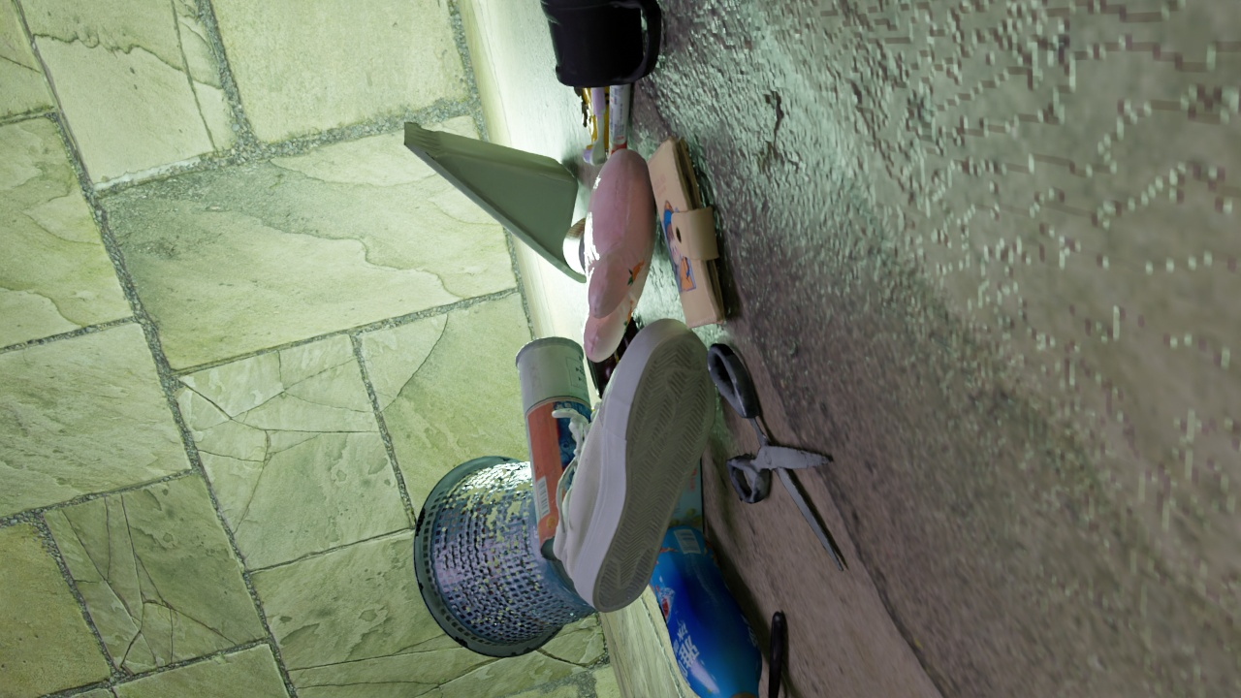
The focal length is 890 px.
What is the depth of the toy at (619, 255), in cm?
64.5
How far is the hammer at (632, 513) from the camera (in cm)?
104.0
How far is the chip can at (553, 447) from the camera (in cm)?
84.3
